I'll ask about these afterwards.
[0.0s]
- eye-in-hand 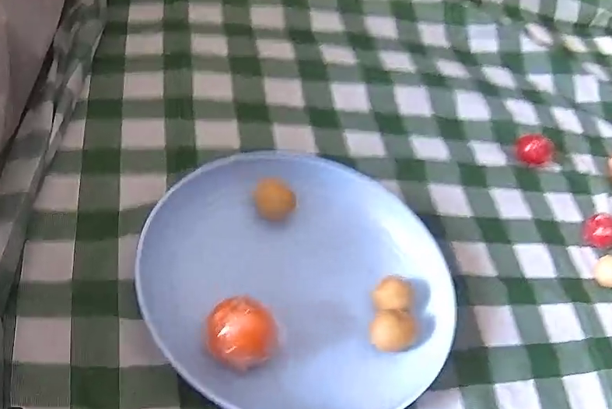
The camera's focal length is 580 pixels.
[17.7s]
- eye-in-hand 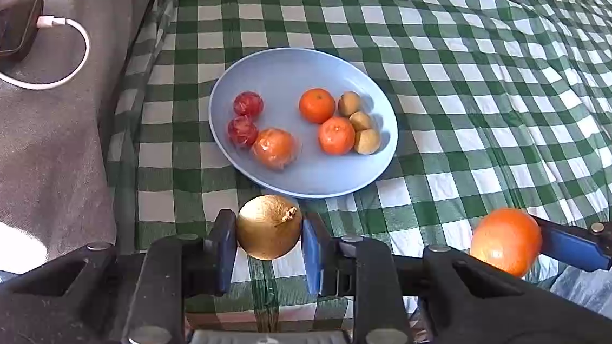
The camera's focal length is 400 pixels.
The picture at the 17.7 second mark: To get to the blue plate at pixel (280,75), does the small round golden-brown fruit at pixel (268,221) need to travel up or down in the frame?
up
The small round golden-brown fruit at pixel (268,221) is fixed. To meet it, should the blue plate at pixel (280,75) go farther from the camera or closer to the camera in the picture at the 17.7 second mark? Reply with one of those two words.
closer
